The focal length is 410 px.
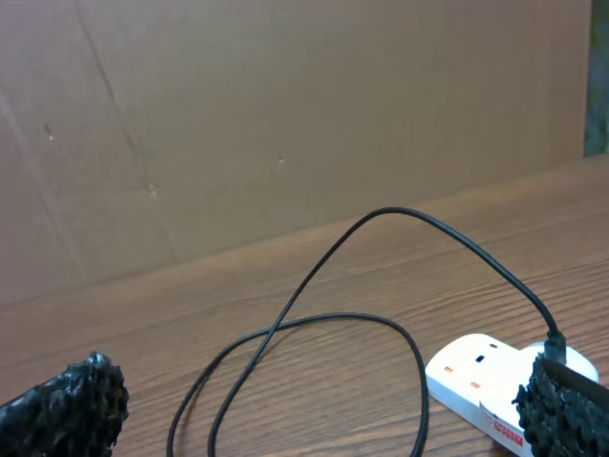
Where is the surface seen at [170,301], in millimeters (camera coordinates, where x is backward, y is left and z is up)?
(-540, 171, -94)

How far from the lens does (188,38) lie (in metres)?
0.54

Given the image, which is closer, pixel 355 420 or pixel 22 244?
pixel 355 420

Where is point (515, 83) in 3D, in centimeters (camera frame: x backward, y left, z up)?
(-57.8, -30.8, 21.2)

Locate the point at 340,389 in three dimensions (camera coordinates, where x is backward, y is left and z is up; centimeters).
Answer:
(-33.6, -3.0, -13.2)

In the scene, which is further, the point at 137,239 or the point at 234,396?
the point at 137,239

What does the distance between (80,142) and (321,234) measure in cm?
35.5

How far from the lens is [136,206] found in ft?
2.01

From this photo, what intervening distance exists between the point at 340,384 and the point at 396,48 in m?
0.44

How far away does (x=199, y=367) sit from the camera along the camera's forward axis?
40.7 centimetres

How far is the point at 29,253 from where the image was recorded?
62.9cm

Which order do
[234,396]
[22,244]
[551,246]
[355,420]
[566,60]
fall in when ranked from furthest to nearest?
[22,244]
[566,60]
[551,246]
[234,396]
[355,420]

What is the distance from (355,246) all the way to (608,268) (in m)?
0.28

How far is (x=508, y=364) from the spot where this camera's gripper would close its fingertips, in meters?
0.23

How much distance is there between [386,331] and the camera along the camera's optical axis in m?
0.38

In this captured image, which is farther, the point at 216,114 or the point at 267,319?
the point at 216,114

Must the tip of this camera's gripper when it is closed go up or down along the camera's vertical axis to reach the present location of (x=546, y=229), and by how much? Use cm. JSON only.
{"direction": "up", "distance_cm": 3.4}

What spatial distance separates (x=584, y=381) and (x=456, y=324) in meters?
0.31

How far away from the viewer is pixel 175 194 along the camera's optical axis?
0.61 meters

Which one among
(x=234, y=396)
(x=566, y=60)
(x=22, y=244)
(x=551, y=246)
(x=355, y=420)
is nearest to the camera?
(x=355, y=420)

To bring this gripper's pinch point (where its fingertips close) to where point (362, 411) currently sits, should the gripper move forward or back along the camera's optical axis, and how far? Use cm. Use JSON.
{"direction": "forward", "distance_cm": 21.7}

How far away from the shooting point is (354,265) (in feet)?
1.66

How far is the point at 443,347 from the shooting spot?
348mm

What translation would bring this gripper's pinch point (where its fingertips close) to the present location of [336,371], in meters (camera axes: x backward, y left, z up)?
(-0.262, -0.023, -0.089)

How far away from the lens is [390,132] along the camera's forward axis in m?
0.59

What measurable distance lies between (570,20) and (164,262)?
689 millimetres

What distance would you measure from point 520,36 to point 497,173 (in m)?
0.20
